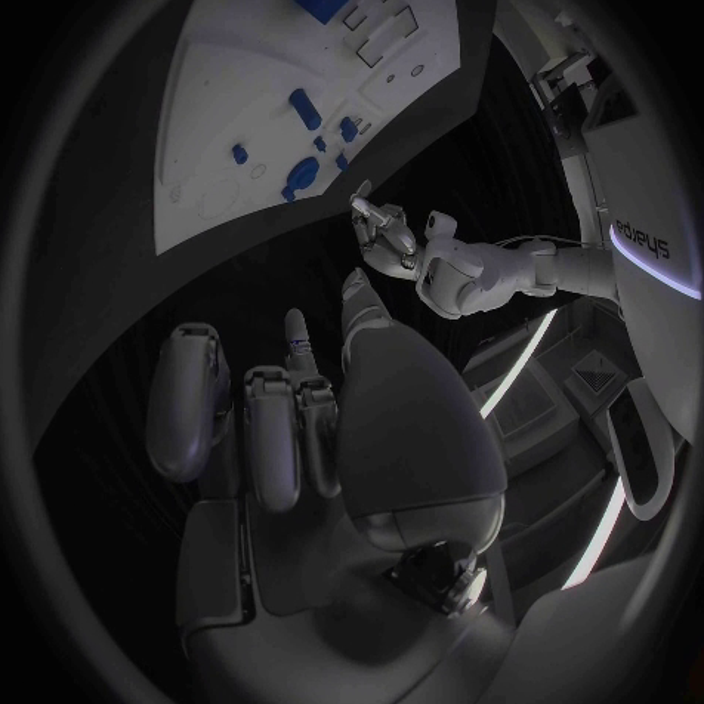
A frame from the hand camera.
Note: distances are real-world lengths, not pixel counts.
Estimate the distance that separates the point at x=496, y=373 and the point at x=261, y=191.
289.7 centimeters
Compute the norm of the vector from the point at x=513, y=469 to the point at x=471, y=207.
212.7 centimeters
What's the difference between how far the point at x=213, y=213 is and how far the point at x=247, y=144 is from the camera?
6.7 centimeters
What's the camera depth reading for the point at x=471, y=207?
93.7 centimeters
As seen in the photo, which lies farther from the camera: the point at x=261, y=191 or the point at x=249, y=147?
the point at x=261, y=191
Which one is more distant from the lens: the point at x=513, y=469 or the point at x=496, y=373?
the point at x=496, y=373
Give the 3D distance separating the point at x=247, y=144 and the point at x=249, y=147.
0.5 centimeters
